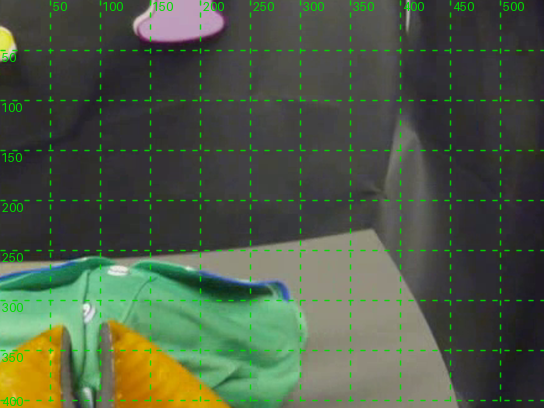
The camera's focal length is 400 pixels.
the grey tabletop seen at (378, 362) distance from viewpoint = 0.288 metres
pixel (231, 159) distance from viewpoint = 0.691 metres
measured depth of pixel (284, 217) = 0.811 metres
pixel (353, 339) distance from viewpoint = 0.307 metres
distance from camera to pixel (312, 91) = 0.646 metres
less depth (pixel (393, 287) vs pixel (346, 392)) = pixel (346, 392)
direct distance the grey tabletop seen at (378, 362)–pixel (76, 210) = 0.599 metres
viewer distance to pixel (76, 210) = 0.660 metres
